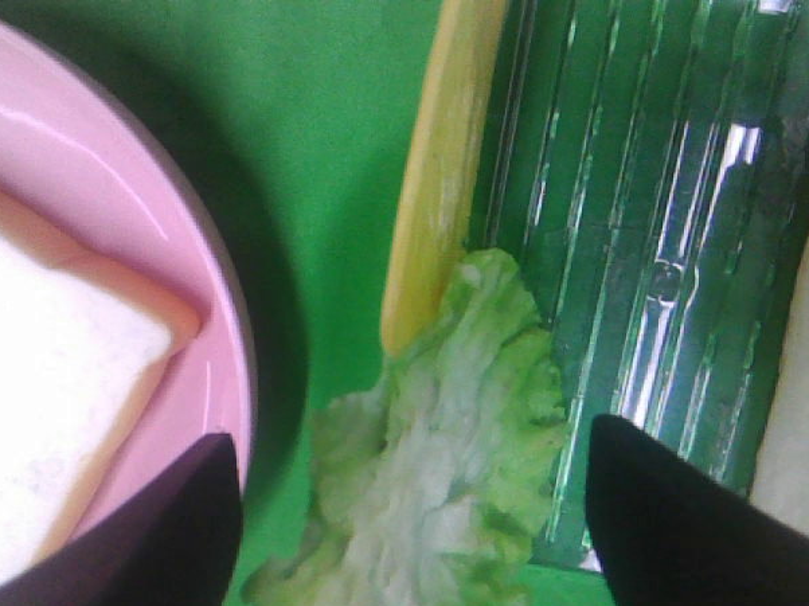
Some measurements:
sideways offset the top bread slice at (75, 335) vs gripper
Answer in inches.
3.5 inches left.
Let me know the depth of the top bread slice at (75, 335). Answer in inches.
Around 7.4 inches.
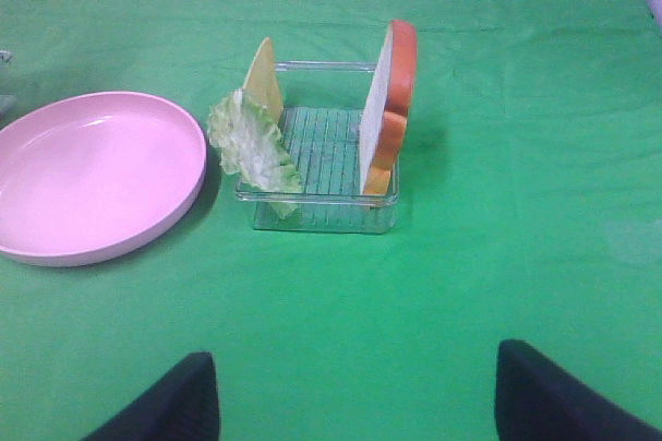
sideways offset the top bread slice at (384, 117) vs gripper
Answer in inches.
1.3 inches right.
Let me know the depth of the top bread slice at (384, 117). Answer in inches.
Around 16.3 inches.
